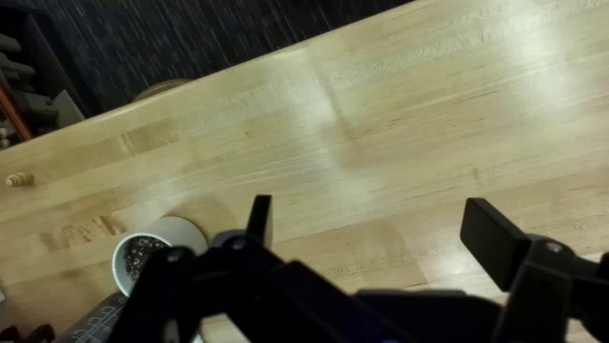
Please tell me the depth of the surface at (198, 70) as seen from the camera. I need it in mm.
1361
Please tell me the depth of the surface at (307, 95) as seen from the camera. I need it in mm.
330
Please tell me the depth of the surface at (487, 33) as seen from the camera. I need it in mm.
295
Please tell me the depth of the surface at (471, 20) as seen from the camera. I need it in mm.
295
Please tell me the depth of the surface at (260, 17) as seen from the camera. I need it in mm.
1278
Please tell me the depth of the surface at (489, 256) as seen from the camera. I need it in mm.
137
